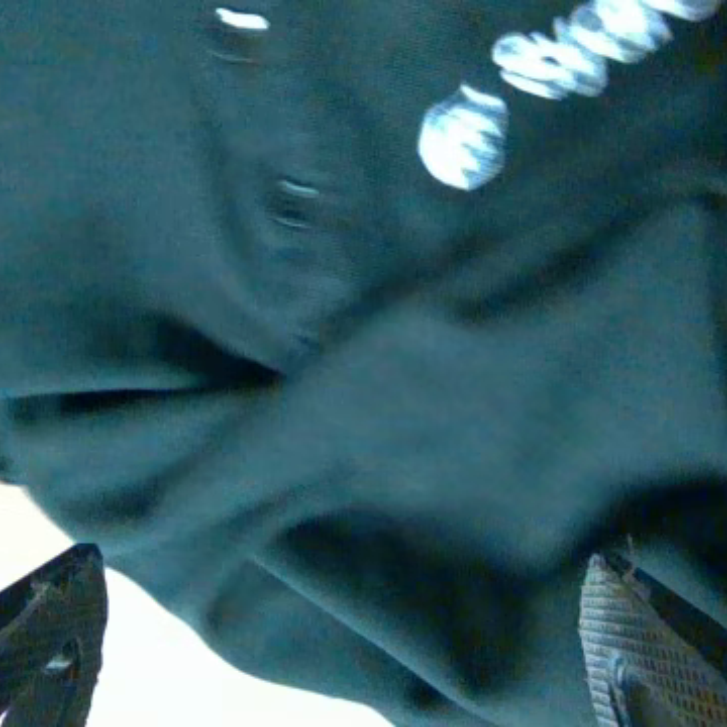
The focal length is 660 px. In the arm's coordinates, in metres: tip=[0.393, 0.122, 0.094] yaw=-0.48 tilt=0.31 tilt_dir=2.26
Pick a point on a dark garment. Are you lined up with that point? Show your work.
Dark garment: pixel (372, 404)
Spot straight below the gripper: (444, 383)
Offset right in the picture ≈ -0.020 m
Offset up in the picture ≈ -0.008 m
Picture right, in the arm's axes = (cos(yaw), sin(yaw)) = (cos(-0.48), sin(-0.48)) = (0.887, -0.462)
Picture up, in the arm's axes = (-sin(yaw), cos(yaw)) = (0.462, 0.887)
Move = offset right × picture right + offset up × picture up = -0.020 × (0.887, -0.462) + (-0.008) × (0.462, 0.887) = (-0.021, 0.002) m
Goal = tip + move = (0.393, 0.122) + (-0.021, 0.002) = (0.372, 0.124) m
Length of the move = √((-0.021)² + 0.002²) = 0.021 m
Lined up (within 0.02 m)? 0.021 ≥ 0.02, so no
